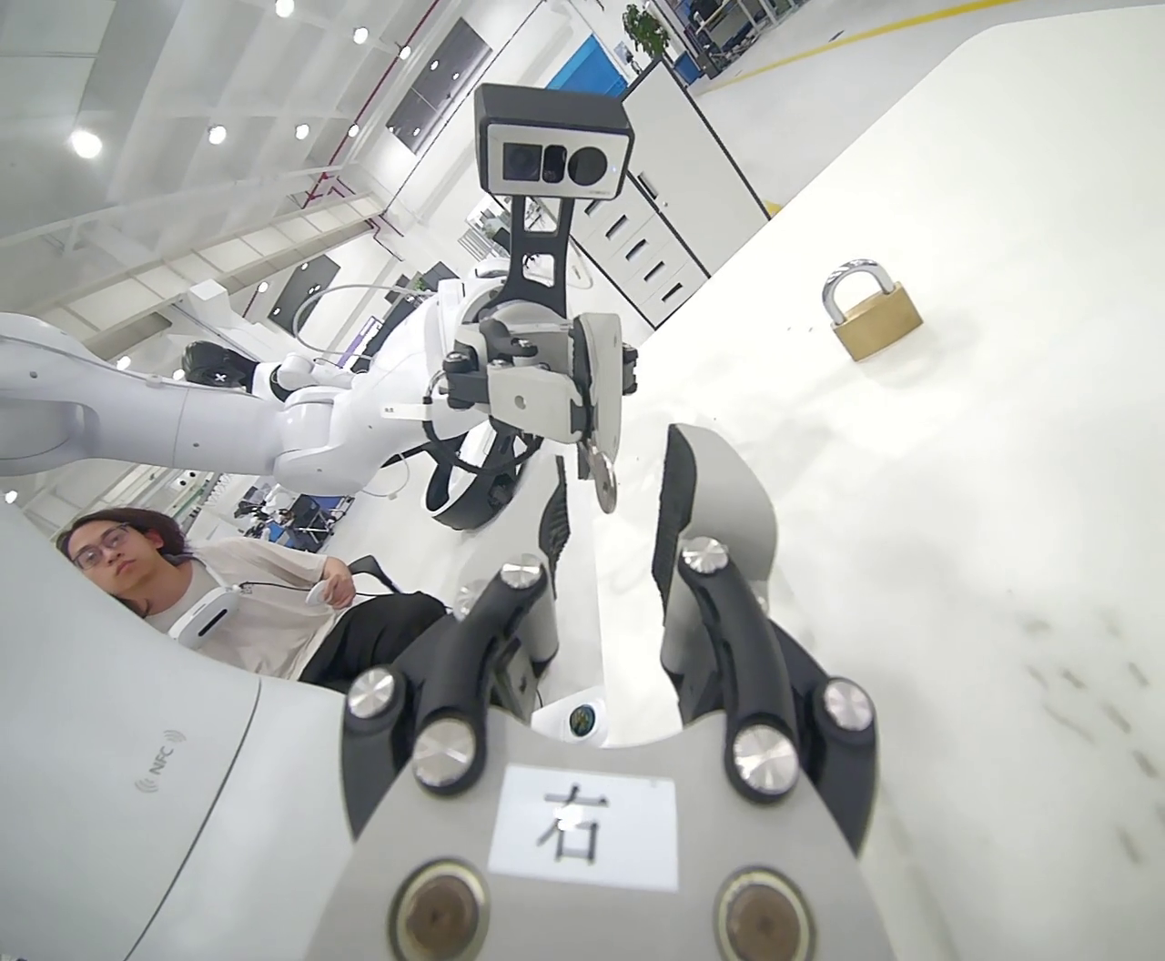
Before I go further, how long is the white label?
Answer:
about 21 mm
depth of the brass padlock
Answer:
about 263 mm
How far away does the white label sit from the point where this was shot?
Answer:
about 50 mm
